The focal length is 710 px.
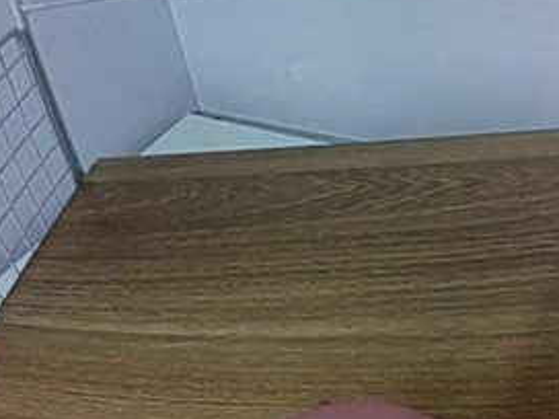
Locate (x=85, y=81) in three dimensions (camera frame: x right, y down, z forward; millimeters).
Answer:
(-206, -131, 719)

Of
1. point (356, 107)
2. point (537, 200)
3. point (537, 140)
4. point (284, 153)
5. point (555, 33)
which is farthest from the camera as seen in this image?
point (356, 107)

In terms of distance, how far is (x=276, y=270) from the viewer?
0.210 m

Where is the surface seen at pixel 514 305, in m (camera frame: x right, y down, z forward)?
(0.061, 0.026, 0.177)

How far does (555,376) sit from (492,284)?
3.6cm

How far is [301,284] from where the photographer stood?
203 mm

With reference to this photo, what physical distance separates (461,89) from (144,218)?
45.8 cm

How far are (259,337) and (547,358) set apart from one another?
0.248 ft

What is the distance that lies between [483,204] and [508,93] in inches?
16.95

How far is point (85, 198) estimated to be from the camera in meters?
0.265

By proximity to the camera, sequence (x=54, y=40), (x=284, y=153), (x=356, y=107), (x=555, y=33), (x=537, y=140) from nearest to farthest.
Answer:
(x=537, y=140) → (x=284, y=153) → (x=555, y=33) → (x=54, y=40) → (x=356, y=107)

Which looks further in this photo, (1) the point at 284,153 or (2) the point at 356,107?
(2) the point at 356,107

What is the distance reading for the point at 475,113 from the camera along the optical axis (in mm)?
643

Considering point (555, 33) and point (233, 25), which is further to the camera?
point (233, 25)

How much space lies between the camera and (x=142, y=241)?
0.772 ft

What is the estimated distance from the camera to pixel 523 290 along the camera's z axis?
0.591 feet

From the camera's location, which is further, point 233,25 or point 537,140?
point 233,25

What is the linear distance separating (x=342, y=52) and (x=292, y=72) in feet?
0.254

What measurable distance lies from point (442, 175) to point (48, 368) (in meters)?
0.137

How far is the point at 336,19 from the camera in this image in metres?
0.667

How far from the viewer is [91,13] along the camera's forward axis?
70.4cm

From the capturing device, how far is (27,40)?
0.247 meters

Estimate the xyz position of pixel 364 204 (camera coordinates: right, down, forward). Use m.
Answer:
(0.027, -0.002, 0.225)
